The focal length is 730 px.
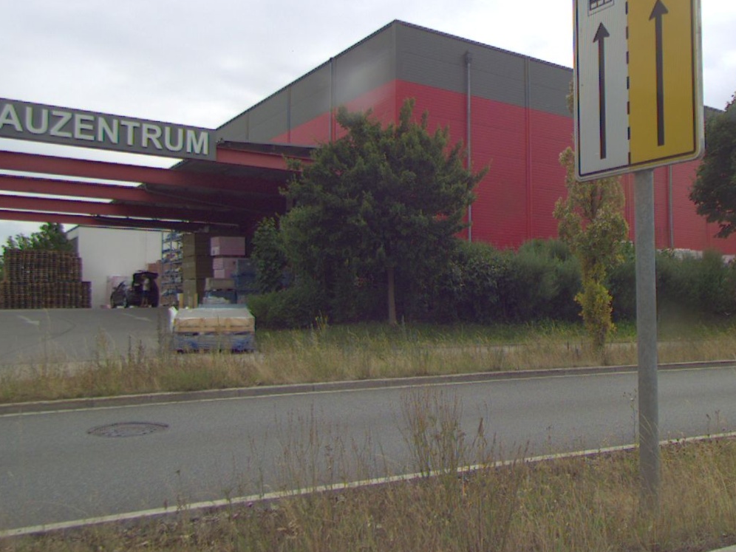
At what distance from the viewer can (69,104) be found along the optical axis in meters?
23.0

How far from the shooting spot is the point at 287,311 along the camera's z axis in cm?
2116

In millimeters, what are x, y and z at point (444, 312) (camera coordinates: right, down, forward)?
(2322, 1045, 21805)

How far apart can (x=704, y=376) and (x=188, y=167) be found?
23.3m

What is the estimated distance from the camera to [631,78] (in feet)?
16.6

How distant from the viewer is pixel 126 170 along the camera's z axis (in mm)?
28768

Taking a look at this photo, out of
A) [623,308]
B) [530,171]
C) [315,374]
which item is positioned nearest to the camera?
[315,374]

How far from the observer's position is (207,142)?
25172 mm

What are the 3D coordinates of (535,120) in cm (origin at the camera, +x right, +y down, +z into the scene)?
(775, -688, 3295)

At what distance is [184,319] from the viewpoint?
1648 cm

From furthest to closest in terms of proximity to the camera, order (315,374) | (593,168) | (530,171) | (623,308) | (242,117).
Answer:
(242,117)
(530,171)
(623,308)
(315,374)
(593,168)

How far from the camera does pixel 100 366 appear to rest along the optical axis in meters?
9.83

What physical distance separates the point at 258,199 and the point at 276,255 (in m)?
12.6

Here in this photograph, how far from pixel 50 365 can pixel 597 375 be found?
25.8 feet

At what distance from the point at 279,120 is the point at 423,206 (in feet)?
67.6

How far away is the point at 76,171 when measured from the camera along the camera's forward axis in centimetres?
2785

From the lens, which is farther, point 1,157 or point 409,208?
point 1,157

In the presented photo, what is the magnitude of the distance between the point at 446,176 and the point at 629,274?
26.4ft

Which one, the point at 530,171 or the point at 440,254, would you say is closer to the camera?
the point at 440,254

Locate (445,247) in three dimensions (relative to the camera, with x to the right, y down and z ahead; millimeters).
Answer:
(2164, -741, 19914)

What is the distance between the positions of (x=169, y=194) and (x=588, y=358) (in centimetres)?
2608

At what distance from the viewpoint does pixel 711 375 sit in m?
11.3

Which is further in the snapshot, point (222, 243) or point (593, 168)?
point (222, 243)
